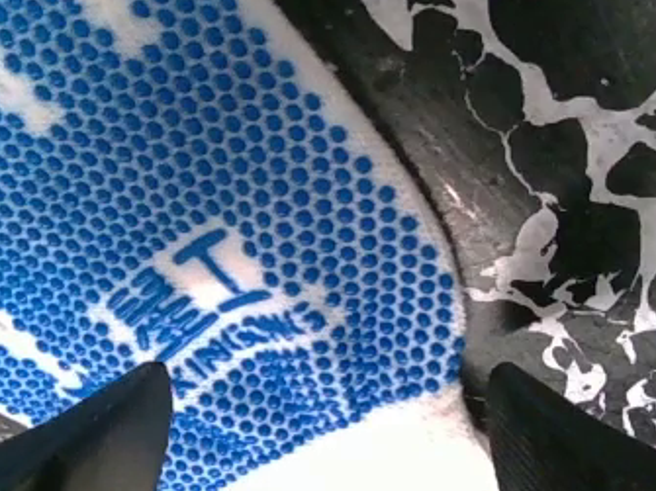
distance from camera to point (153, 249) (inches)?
roughly 6.1 inches
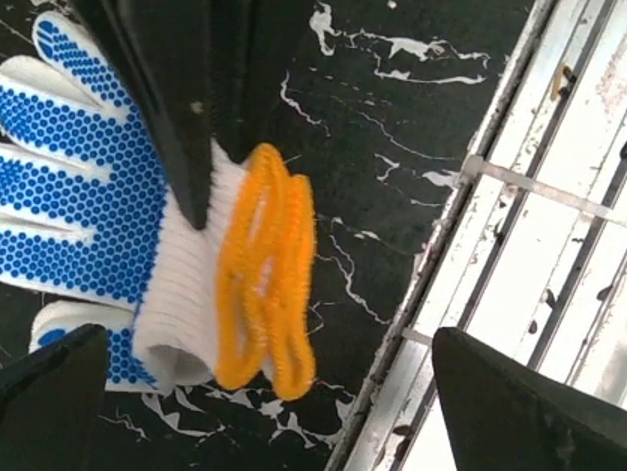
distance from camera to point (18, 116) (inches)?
roughly 9.8 inches
